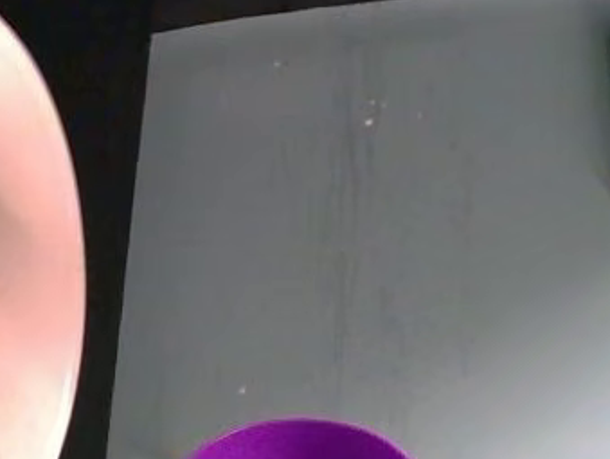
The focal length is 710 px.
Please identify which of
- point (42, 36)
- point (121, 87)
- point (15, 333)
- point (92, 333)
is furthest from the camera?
point (121, 87)

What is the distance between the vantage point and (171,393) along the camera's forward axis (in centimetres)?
75.5

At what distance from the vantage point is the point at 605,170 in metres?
0.82

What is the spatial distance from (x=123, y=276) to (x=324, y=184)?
38.8 cm

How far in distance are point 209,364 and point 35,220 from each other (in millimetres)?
574

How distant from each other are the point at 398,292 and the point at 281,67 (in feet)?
1.06

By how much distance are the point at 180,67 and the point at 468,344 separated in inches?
19.28

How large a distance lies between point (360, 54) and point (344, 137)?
0.384ft

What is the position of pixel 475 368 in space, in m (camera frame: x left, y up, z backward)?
(-0.176, -0.144, -0.748)

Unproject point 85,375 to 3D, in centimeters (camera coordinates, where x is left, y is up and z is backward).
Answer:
(13.1, -8.7, -41.2)

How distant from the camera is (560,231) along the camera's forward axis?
31.37 inches

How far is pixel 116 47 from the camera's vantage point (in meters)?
0.47

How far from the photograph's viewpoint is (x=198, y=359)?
0.77m

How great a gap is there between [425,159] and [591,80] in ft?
0.71

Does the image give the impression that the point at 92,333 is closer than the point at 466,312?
Yes

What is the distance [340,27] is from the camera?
0.91 m

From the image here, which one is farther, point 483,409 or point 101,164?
point 483,409

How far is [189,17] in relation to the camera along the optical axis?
2.667 feet

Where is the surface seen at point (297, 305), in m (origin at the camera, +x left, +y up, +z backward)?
(0.009, -0.083, -0.782)

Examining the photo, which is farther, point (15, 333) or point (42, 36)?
point (42, 36)

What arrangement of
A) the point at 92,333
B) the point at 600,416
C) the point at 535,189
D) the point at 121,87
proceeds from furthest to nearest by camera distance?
the point at 535,189 → the point at 600,416 → the point at 121,87 → the point at 92,333

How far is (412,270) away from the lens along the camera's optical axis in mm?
789

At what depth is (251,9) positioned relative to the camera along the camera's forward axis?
815 mm
